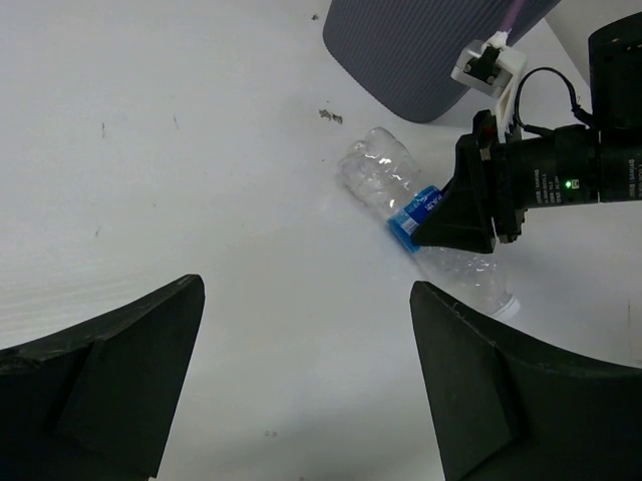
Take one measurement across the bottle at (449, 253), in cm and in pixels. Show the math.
Real span ≈ 24.4 cm
Edges: (355, 143), (505, 319)
Apparent span = sqrt((505 - 355)^2 + (319 - 143)^2) = 231 px
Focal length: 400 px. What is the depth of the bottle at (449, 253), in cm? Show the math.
Distance from the camera = focal length * real span / apparent span = 400 * 24.4 / 231 = 42.3 cm
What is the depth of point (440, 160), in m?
0.490
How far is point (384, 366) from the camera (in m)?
0.352
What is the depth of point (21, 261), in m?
0.286
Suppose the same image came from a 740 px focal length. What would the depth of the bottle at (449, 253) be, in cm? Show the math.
Distance from the camera = focal length * real span / apparent span = 740 * 24.4 / 231 = 78.2 cm
